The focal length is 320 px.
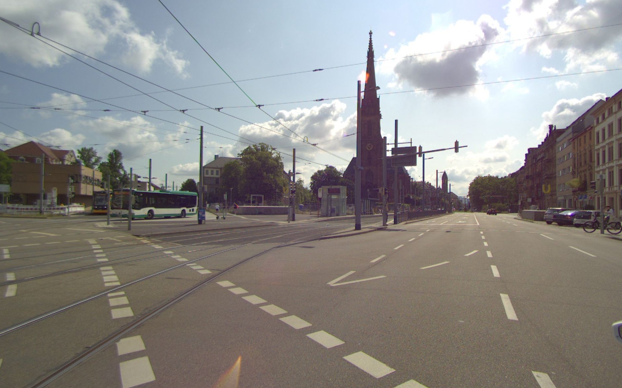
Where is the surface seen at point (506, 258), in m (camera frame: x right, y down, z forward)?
(5.58, 1.78, 9.14)

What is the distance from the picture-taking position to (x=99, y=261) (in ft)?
29.2

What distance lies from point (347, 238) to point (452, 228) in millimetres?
8270

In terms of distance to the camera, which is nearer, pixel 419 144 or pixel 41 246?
pixel 41 246

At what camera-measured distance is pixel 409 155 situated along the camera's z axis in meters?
25.8

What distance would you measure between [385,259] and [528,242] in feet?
24.6

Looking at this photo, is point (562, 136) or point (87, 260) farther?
point (562, 136)

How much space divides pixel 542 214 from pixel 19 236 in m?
41.9

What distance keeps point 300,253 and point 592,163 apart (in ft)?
209

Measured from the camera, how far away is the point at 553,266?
818cm

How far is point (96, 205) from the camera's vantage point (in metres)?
46.8

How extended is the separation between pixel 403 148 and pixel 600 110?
45.7m

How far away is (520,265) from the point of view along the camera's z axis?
26.5 ft

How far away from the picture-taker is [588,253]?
10.4m

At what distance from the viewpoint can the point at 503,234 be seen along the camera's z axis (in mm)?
16271

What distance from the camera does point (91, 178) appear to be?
189 feet

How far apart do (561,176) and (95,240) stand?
86356 millimetres

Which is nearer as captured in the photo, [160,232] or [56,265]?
[56,265]

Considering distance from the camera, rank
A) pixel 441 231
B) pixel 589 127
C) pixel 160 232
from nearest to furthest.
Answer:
pixel 160 232, pixel 441 231, pixel 589 127

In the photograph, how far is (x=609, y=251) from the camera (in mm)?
10870

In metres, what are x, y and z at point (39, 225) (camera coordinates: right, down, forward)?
(-17.33, 1.96, 20.87)

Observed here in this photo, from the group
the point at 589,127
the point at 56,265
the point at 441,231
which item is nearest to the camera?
the point at 56,265

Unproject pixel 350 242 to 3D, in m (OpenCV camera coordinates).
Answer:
(1.65, 1.91, 13.30)
